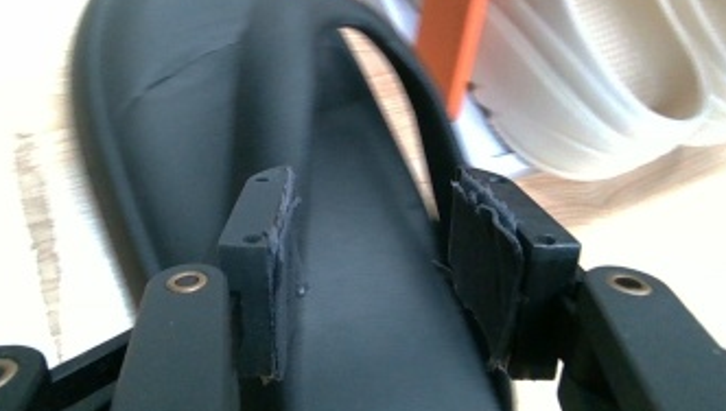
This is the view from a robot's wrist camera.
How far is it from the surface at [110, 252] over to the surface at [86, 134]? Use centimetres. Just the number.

4.3

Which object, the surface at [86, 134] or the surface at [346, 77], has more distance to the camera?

surface at [346, 77]

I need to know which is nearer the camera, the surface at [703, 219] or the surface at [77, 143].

surface at [77, 143]

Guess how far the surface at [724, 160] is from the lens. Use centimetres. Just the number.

33.4

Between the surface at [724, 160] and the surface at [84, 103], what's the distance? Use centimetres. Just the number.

38.3

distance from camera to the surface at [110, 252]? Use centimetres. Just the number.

15.1

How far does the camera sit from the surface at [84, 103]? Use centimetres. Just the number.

16.0

